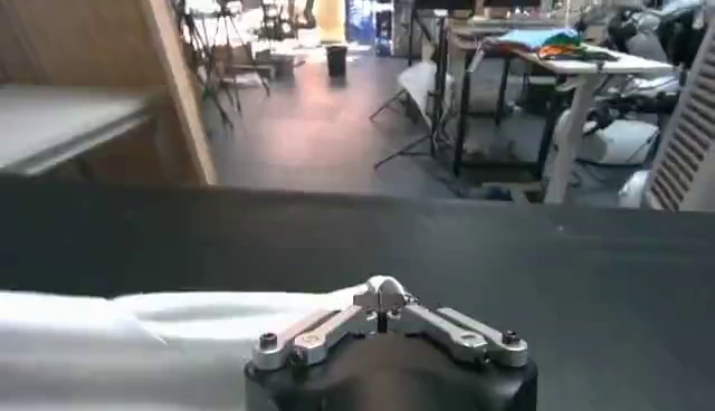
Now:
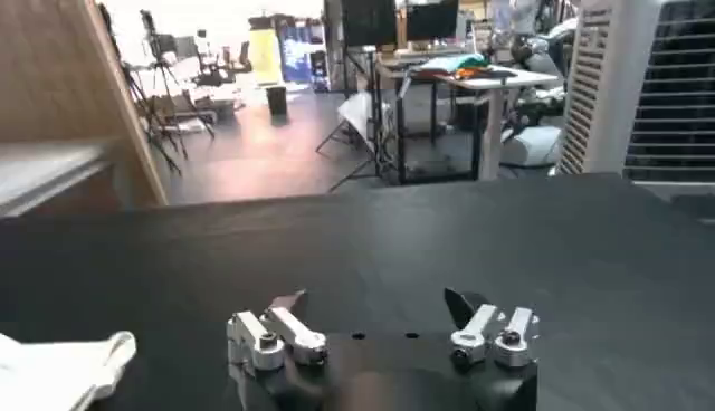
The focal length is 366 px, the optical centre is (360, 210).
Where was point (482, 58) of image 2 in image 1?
[574, 35]
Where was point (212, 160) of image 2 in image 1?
[265, 117]
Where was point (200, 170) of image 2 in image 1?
[252, 127]
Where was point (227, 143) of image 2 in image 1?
[281, 101]
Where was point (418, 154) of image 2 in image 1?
[479, 136]
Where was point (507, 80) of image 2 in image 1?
[604, 65]
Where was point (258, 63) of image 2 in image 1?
[322, 18]
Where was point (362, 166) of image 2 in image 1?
[416, 143]
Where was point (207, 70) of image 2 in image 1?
[270, 23]
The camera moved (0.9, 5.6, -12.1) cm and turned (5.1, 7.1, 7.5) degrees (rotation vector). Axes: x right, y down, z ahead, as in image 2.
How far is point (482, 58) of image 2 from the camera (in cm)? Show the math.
In image 1: (574, 35)
Lens distortion: small
With the camera's turn undone = (574, 35) rotated by (-5.1, -7.1, -7.5) degrees = (491, 61)
Shift in x = 491 - 482 = 9 px, too small to triangulate
Depth by eye ≈ 180.0 cm
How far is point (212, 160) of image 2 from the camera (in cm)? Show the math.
In image 1: (265, 117)
Lens distortion: small
With the camera's turn undone = (265, 117) rotated by (-5.1, -7.1, -7.5) degrees = (207, 164)
Shift in x = 207 - 212 = -5 px, too small to triangulate
Depth by eye ≈ 371.6 cm
